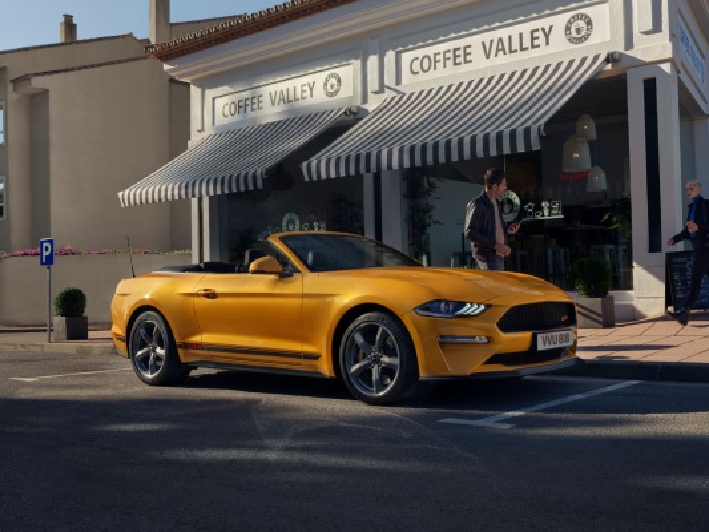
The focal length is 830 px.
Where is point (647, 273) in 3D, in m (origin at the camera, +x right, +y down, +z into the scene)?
(4.36, 0.11, 12.24)

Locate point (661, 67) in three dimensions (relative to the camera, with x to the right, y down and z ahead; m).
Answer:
(4.50, -2.91, 12.03)

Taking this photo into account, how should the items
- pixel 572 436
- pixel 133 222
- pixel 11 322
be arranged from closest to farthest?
1. pixel 572 436
2. pixel 11 322
3. pixel 133 222

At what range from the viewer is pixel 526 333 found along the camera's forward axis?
6113 mm

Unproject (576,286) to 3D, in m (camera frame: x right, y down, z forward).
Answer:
(3.15, 0.29, 11.69)

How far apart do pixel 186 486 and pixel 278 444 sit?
3.18ft

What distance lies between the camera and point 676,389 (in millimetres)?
6844

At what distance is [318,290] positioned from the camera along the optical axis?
6.64m

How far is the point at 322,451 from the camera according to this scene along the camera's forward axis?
480cm

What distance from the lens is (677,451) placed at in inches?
177

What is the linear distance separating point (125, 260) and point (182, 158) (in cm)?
634

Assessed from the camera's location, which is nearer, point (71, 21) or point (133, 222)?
point (133, 222)

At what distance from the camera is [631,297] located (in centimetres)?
1263

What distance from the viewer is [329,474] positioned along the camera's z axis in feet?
14.0

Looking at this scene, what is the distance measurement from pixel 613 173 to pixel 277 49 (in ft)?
24.7

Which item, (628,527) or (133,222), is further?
(133,222)

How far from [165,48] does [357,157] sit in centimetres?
787

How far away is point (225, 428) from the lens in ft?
18.4

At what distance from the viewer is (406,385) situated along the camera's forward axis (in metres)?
6.09

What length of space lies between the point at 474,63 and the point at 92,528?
39.6 feet

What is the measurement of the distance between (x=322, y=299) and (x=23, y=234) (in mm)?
25598

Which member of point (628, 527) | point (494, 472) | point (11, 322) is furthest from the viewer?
point (11, 322)
